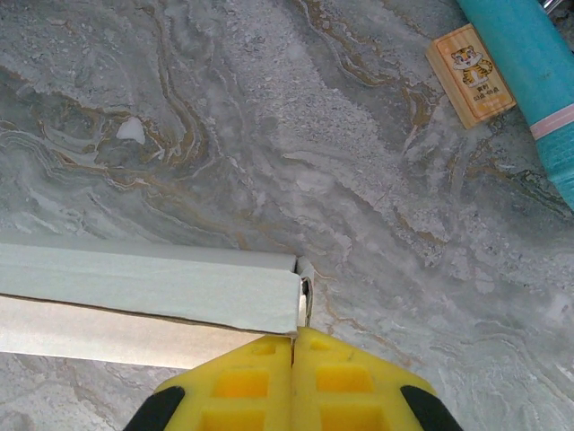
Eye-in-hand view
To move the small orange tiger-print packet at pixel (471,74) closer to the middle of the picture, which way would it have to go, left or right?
left
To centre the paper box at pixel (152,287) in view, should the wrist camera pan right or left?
left
